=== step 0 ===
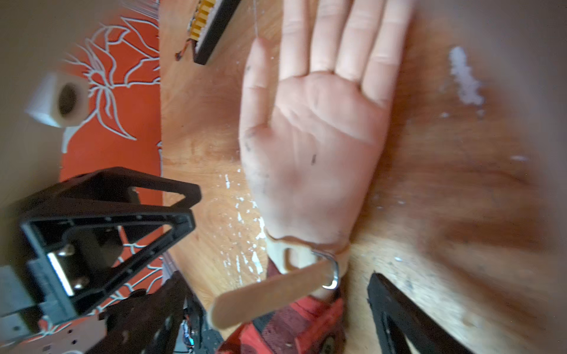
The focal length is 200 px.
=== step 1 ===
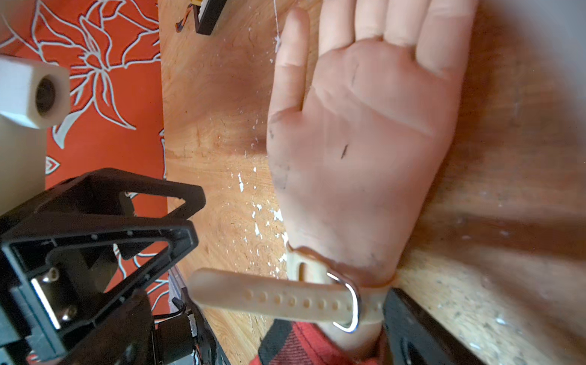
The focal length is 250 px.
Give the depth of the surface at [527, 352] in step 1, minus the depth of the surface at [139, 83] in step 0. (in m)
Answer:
-0.558 metres.
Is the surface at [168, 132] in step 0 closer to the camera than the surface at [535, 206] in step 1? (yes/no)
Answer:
No.
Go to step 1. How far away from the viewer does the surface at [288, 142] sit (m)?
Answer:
0.139 metres.
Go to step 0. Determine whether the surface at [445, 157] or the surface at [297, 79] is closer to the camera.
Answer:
The surface at [445, 157].
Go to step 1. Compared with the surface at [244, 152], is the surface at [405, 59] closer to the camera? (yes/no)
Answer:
Yes.
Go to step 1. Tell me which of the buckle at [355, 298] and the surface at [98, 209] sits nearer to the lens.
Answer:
The buckle at [355, 298].
